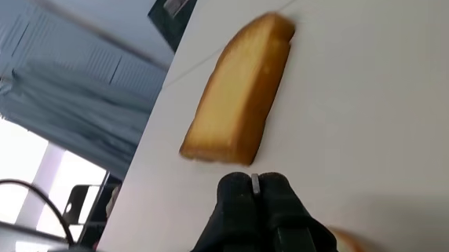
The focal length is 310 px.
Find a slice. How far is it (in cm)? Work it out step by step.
Location: (225, 132)
Edge pixels: (214, 160), (274, 13)
Span in pixels = sqrt((274 - 214)^2 + (160 - 13)^2) = 159 px
True span ≈ 13.7 cm
Distance from the camera = focal length * true span / span in pixels = 310 * 13.7 / 159 = 26.7 cm
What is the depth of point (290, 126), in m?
0.215
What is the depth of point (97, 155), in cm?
138.5
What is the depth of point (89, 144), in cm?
136.8
